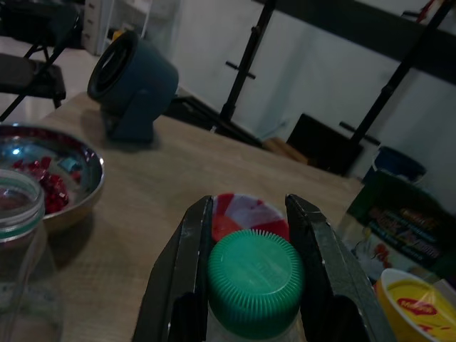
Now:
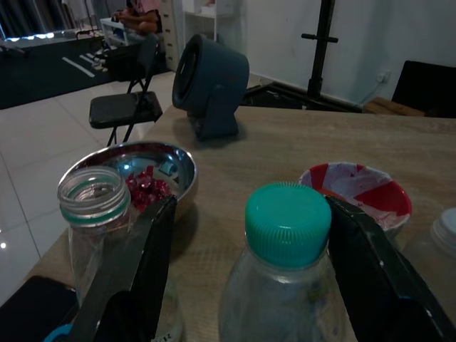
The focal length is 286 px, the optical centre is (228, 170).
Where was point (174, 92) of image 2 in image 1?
[92, 81]
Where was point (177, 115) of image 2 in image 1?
[87, 105]
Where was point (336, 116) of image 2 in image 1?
[245, 148]
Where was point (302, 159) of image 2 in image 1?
[209, 182]
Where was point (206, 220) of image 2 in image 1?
[102, 229]
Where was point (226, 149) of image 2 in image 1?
[137, 156]
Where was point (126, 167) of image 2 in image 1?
[15, 151]
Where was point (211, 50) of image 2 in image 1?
[145, 54]
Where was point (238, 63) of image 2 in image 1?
[169, 75]
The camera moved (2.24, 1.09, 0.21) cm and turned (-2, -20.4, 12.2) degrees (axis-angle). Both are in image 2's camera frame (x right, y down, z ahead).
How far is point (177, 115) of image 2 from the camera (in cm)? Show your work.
In image 1: (87, 105)
Lens distortion: small
Without the rotation = (87, 105) rotated by (2, 20.4, -12.2) degrees = (187, 120)
Shift in x = 187 − 177 = 10 px
Pixels from centre = 187 − 228 = -41 px
Depth = (focal length × move right − pixels from centre × move ahead) / shift = (286 × 2.24 − (-41) × 0.21) / 10 = (640.64 − (-8.61)) / 10 = 649.25 / 10 = 64.9 cm
